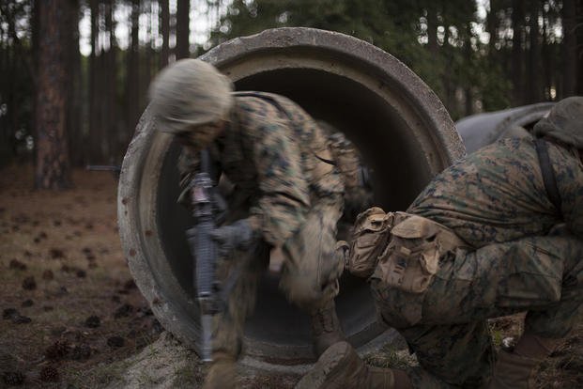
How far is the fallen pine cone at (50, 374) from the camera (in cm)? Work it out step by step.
Edge pixels: (39, 374), (59, 374)
Real size ≈ 11.7 cm
Size in the image = 59 − 39 = 20 px
Focal length ≈ 630 px
Distance from the camera = focal length × real size ÷ size in the image = 630 × 11.7 ÷ 20 = 368.6 cm
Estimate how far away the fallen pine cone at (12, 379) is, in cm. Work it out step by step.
Edge pixels: (0, 382), (25, 376)
Real size ≈ 15.0 cm
Size in the image = √((25 − 0)² + (382 − 376)²) = 26 px
Distance from the camera = focal length × real size ÷ size in the image = 630 × 15.0 ÷ 26 = 363.5 cm
